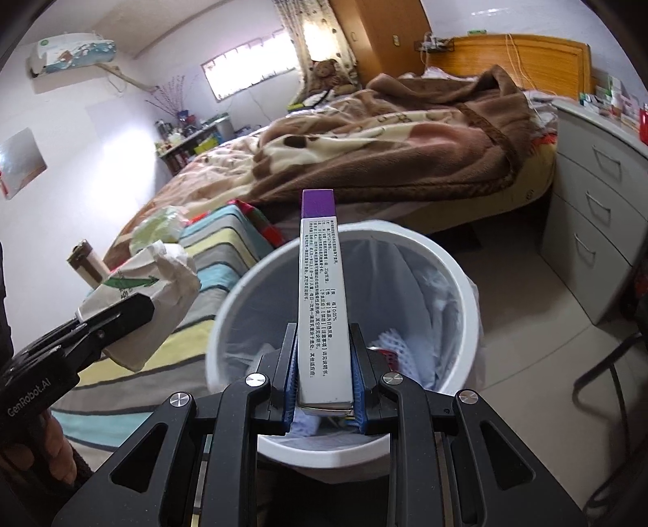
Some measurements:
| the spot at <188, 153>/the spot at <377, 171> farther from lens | the spot at <188, 153> |
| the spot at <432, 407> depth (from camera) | 6.4 centimetres |
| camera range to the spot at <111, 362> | 24.9 centimetres |
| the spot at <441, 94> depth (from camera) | 68.7 centimetres |
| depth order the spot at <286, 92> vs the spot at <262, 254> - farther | the spot at <286, 92> |
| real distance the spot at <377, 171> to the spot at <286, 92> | 232.8 centimetres |
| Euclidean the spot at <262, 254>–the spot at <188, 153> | 236.8 centimetres |
